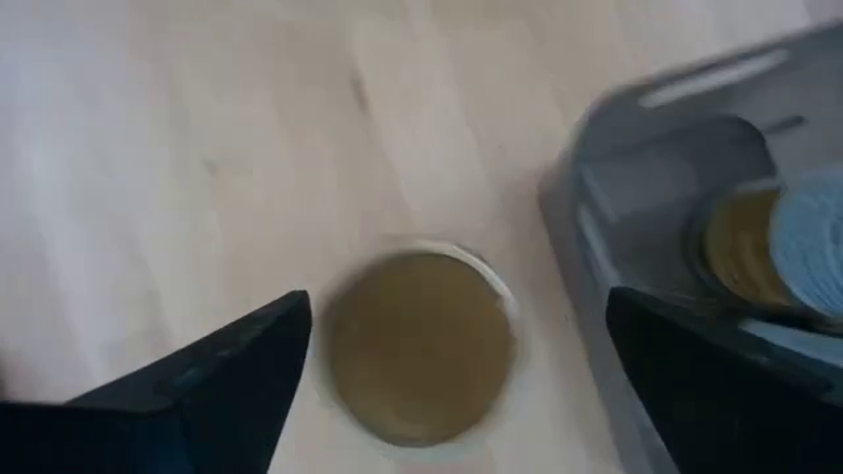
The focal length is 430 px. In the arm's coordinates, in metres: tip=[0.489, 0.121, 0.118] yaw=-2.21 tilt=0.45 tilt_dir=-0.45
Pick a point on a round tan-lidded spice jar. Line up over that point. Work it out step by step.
Round tan-lidded spice jar: at (419, 345)
Going straight down, the gripper lands at: (459, 286)
Error right in the image ≈ -0.020 m
Error up in the image ≈ -0.031 m
Image right, in the arm's axes = (cos(yaw), sin(yaw)) = (cos(-2.21), sin(-2.21)) = (-0.597, -0.803)
Image up, in the arm's axes = (-sin(yaw), cos(yaw)) = (0.803, -0.597)
Move = error right × image right + error up × image up = -0.020 × (-0.597, -0.803) + (-0.031) × (0.803, -0.597) = (-0.013, 0.035) m
New position = tip + move = (0.489, 0.121) + (-0.013, 0.035) = (0.476, 0.156) m
Distance to move = √((-0.013)² + 0.035²) = 0.037 m
Lined up to begin with (within 0.02 m)? 0.037 ≥ 0.02, so no
